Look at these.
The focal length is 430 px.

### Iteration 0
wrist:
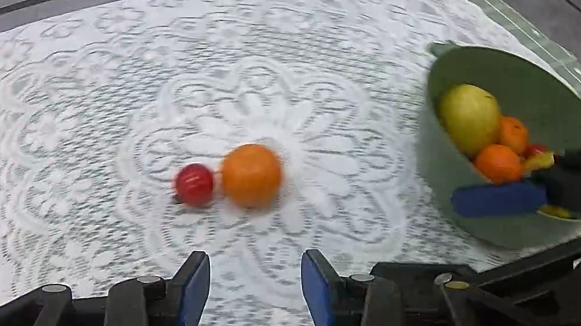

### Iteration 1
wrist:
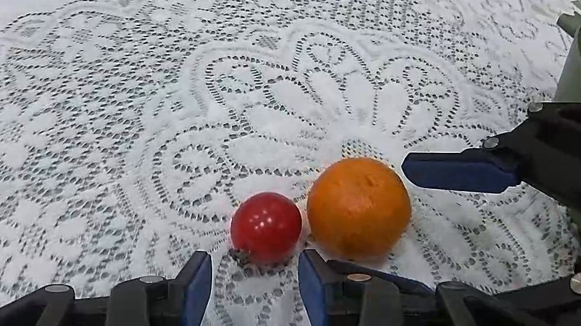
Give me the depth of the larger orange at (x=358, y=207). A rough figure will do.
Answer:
~18 centimeters
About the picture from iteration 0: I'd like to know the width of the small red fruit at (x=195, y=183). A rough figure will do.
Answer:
~3 centimeters
